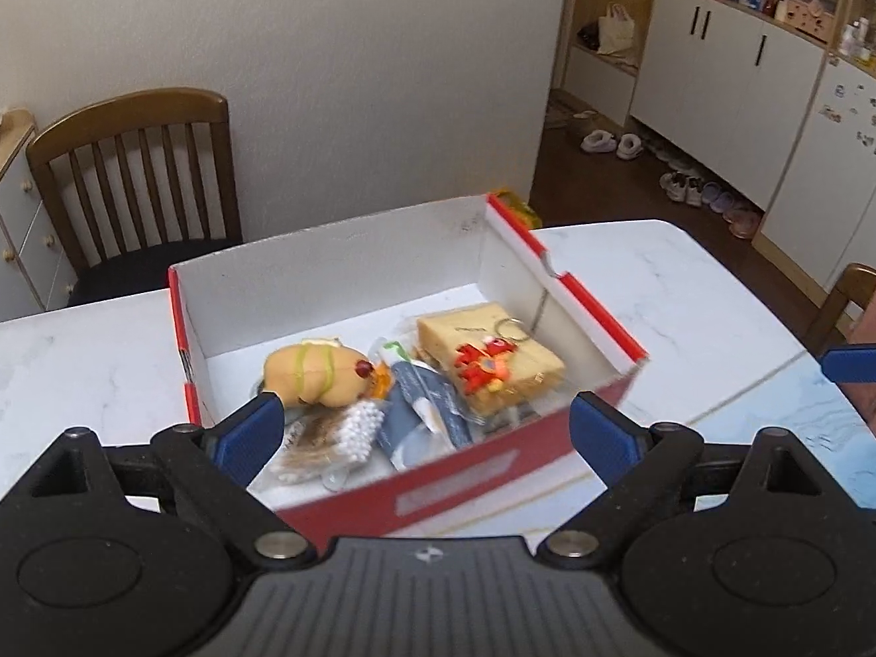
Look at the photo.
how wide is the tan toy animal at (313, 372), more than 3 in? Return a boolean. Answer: False
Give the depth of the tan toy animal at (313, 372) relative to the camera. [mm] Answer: 326 mm
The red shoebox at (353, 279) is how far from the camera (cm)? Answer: 43.5 cm
